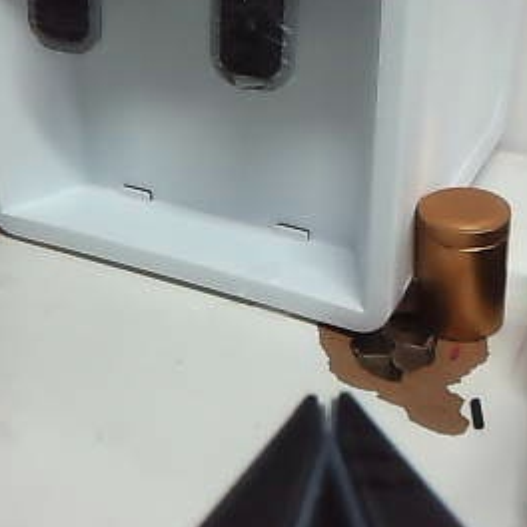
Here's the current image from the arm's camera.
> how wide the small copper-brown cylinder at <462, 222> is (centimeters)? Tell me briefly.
The estimated width of the small copper-brown cylinder at <462, 222> is 4.4 cm.
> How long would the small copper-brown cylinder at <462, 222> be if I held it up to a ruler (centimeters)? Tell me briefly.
Along its longest axis, the small copper-brown cylinder at <462, 222> measures 7.6 cm.
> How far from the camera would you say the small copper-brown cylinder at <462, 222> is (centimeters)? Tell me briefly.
The z-distance from the camera to the small copper-brown cylinder at <462, 222> is 43.7 cm.
